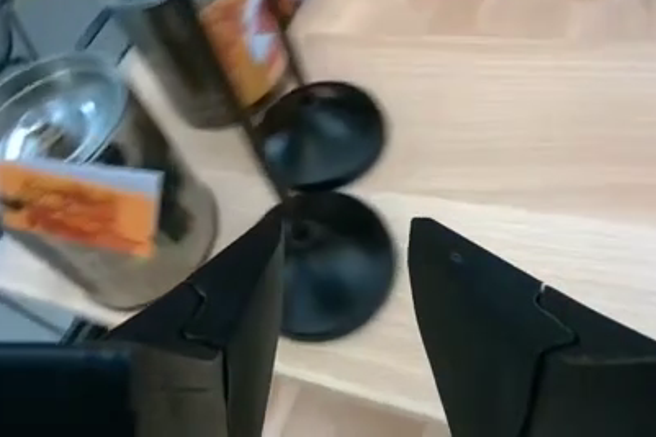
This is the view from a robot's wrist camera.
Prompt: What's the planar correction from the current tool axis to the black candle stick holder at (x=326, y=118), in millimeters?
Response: 4 millimetres to the right; 21 millimetres down

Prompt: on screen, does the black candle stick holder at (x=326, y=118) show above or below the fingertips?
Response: above

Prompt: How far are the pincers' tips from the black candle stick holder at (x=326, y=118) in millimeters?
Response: ~158 millimetres

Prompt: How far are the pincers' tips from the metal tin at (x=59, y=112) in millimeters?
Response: ~154 millimetres

